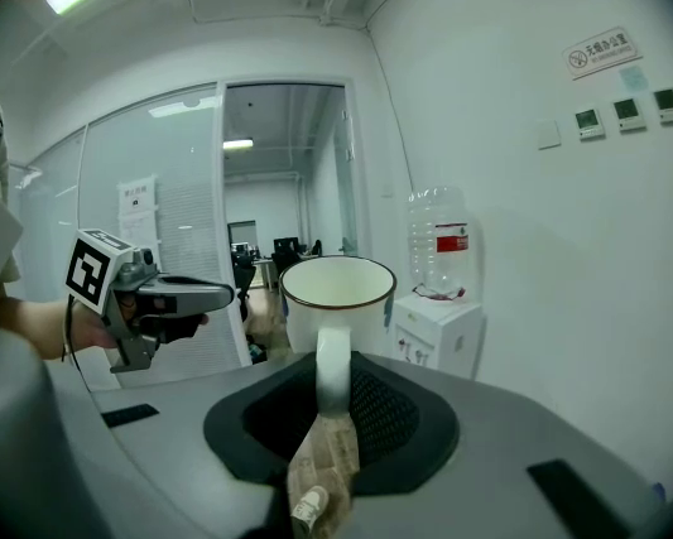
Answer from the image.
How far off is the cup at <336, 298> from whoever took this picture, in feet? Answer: 0.5 ft.
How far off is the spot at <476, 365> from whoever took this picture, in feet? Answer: 2.6 ft.
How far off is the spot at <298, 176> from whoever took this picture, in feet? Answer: 15.0 ft.
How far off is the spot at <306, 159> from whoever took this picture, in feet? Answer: 13.6 ft.
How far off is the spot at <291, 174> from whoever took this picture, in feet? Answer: 14.7 ft.
